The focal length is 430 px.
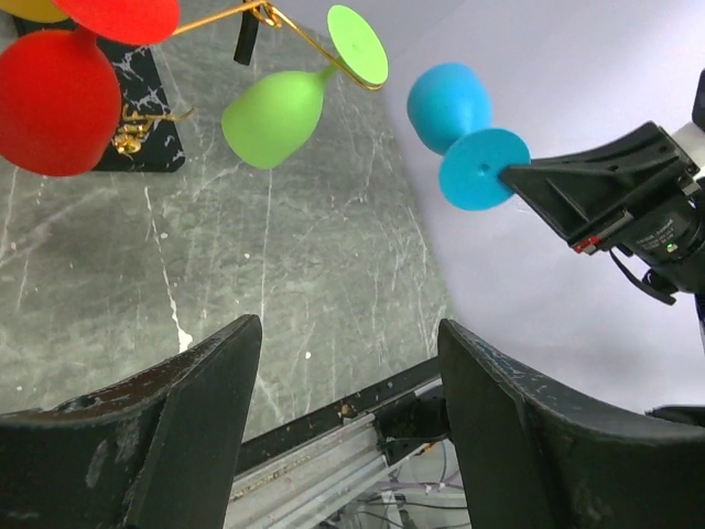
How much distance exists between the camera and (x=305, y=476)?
53.1cm

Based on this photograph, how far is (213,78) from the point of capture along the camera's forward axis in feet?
2.107

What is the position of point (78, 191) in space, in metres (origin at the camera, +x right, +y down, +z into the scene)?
(-0.289, -0.081, 0.452)

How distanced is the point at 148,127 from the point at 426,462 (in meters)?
0.669

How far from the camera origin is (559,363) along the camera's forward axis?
83.0cm

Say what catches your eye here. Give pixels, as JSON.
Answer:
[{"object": "blue glass", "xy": [451, 105]}]

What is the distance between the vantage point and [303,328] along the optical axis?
0.608m

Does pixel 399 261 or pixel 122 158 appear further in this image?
pixel 399 261

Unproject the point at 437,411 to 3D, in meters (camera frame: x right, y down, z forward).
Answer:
(0.129, 0.216, 0.645)

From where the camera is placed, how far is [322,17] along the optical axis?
0.867 meters

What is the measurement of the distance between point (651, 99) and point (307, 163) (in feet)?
1.908

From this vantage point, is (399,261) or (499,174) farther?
(399,261)

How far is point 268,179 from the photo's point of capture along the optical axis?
0.656 meters

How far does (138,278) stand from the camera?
46.7cm

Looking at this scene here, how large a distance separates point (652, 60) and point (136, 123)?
2.606 ft

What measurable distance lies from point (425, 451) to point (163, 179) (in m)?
0.596

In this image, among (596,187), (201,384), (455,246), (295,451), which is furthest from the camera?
(455,246)

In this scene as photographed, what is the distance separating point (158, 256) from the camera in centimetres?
49.1
